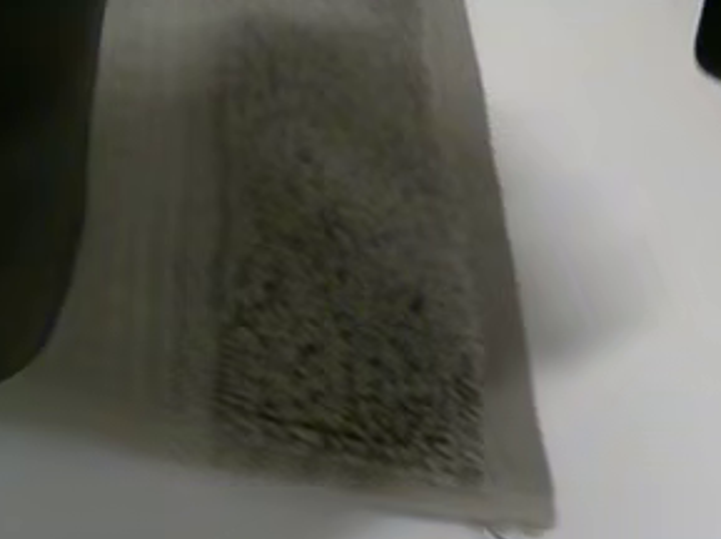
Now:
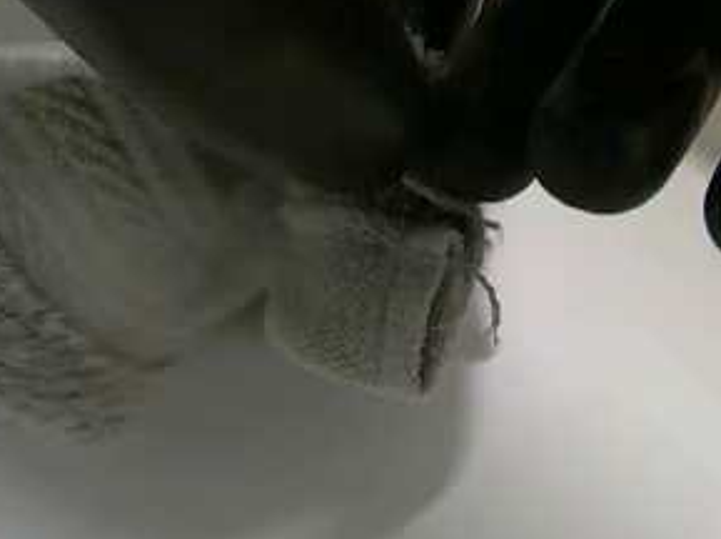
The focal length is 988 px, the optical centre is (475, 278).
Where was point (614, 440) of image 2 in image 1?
[551, 168]
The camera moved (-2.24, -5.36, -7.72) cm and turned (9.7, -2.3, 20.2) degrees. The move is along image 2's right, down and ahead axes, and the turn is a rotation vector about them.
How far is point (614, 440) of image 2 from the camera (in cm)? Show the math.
Match in image 1: (551, 168)
Lens distortion: small
Without the rotation = (551, 168) rotated by (-9.7, 2.3, -20.2) degrees = (576, 306)
Disparity in y = 306 - 440 = -134 px
Pixels from centre = 306 - 278 = 28 px
Depth = (focal length * move down - pixels from centre * move ahead) / disparity = (988 * (-5.36) - 28 * (-7.72)) / (-134) = (-5295.68 - (-216.16)) / (-134) = -5079.52 / (-134) = 37.9 cm
